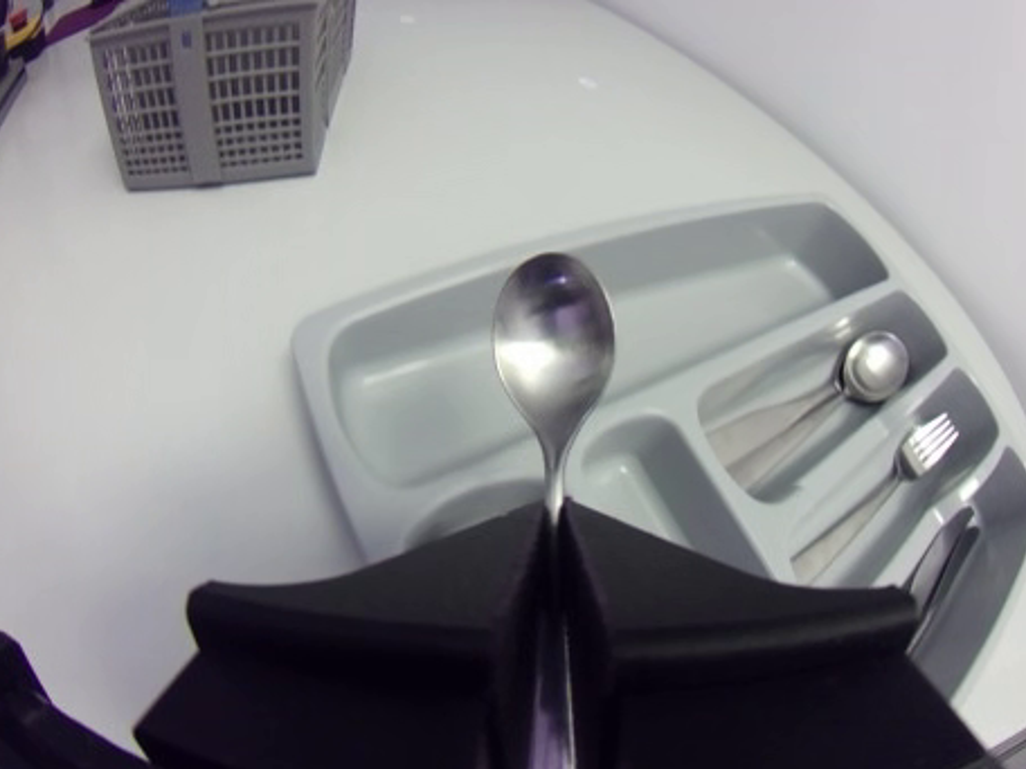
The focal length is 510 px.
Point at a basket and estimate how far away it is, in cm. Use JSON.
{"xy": [217, 77], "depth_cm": 19.2}
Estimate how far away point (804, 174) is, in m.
0.482
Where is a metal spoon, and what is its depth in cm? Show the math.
Location: (552, 336)
Edges: (507, 391), (601, 391)
Size in the image = 601 - 507 = 94 px
True size ~ 1.9 cm
Depth = focal length * true size / size in the image = 510 * 1.9 / 94 = 10.3 cm
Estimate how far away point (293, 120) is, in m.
0.238
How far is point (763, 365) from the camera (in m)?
0.220
